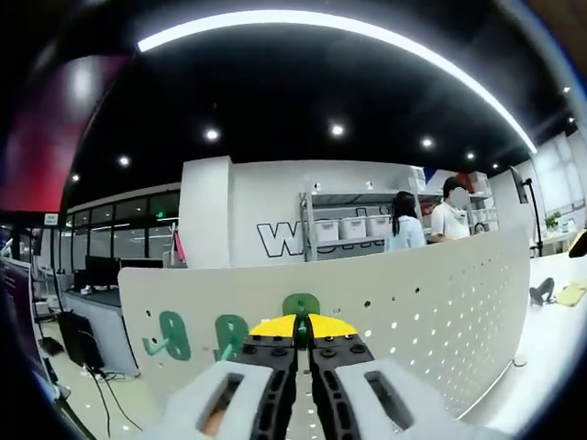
Taking depth into account, the white perforated mounting plate near column 431, row 293 and the spot at pixel column 382, row 200 are 2.76 meters apart.
distance from the spot at pixel column 375, row 193 to the spot at pixel column 437, row 239 is roughly 1.20 meters
The estimated depth of the spot at pixel column 375, row 193 from the camera is 2.31 meters.
Of the white perforated mounting plate near column 431, row 293 and the spot at pixel column 321, row 168, the one farther from the camera is the spot at pixel column 321, row 168.
